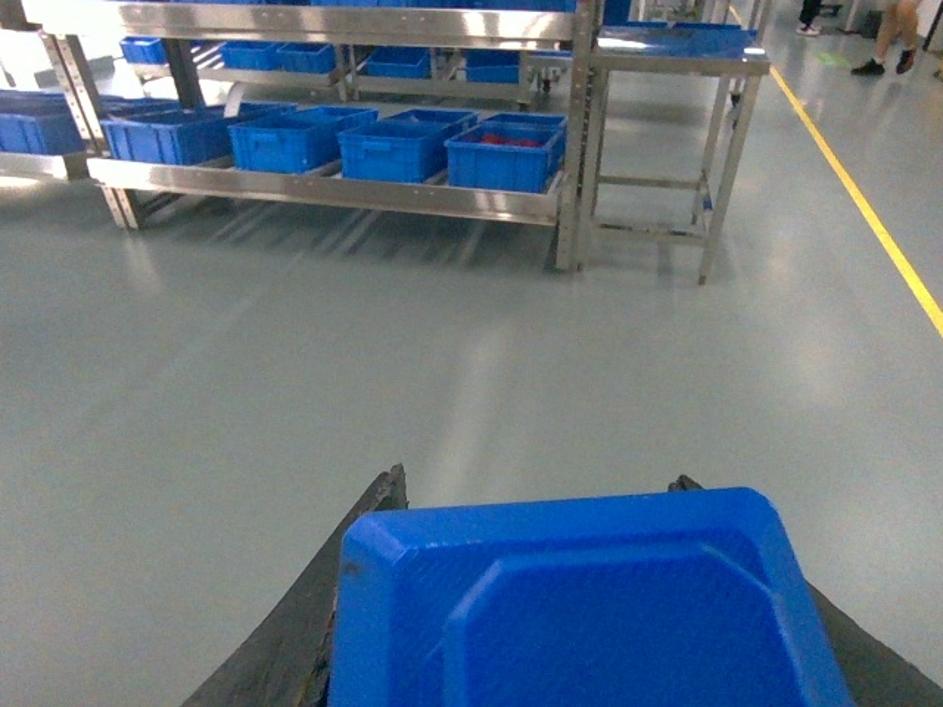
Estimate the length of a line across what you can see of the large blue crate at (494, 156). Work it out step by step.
True size ≈ 39.2 cm
Opposite edges: (447, 153), (558, 161)
Apparent size = √((558 − 447)² + (161 − 153)²) = 111 px
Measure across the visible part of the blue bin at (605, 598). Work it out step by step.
True size ≈ 4.9 cm
Opposite edges: (339, 598), (811, 598)
Apparent size = 811 − 339 = 472 px
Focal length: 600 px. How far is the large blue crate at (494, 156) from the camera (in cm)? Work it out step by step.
Depth = focal length × true size ÷ apparent size = 600 × 39.2 ÷ 111 = 211.9 cm
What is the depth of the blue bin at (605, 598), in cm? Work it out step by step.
Depth = focal length × true size ÷ apparent size = 600 × 4.9 ÷ 472 = 6.2 cm
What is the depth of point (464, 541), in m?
0.061
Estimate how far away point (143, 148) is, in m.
2.261
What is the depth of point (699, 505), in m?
0.065
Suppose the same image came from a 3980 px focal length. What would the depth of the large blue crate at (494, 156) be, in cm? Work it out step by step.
Depth = focal length × true size ÷ apparent size = 3980 × 39.2 ÷ 111 = 1405.5 cm
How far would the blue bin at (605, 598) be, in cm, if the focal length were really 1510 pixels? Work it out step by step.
Depth = focal length × true size ÷ apparent size = 1510 × 4.9 ÷ 472 = 15.7 cm
